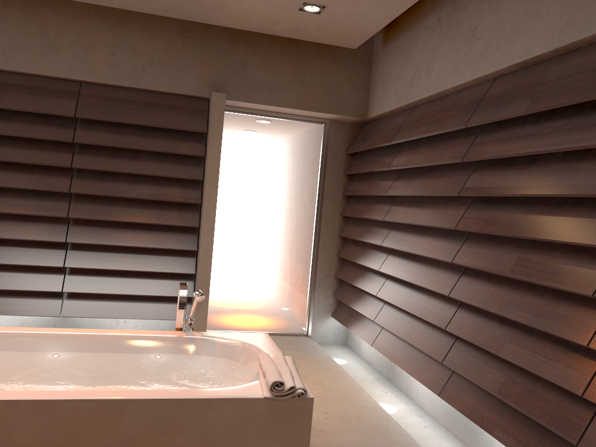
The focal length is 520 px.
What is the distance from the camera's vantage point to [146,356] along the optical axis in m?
2.46

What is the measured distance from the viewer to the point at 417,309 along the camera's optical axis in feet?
10.6

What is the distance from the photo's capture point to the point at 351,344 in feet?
15.5

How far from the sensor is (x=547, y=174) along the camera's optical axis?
7.45ft

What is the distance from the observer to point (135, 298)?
13.5 feet

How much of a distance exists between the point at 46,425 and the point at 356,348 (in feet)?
10.6

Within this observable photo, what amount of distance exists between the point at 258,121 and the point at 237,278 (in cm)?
140

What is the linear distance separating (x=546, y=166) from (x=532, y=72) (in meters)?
0.53

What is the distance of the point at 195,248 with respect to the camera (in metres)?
4.14

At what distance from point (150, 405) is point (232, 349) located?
31.8 inches

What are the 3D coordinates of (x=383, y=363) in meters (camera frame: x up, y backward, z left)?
(-1.09, -4.03, -0.67)

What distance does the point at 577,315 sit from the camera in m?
2.05

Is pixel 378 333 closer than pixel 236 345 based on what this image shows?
No

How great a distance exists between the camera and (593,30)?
2.12 metres

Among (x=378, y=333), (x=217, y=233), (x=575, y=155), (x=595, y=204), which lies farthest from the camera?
(x=217, y=233)

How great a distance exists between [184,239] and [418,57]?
2.24 m

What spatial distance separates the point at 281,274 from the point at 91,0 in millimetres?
2641

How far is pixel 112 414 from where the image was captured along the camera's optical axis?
5.65ft

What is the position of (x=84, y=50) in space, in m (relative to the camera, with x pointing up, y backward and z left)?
(1.31, -3.92, 1.62)

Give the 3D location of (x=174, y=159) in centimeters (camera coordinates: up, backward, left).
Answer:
(51, -413, 99)

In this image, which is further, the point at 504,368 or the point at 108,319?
the point at 108,319

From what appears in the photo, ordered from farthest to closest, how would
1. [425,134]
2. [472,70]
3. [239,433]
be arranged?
[425,134]
[472,70]
[239,433]
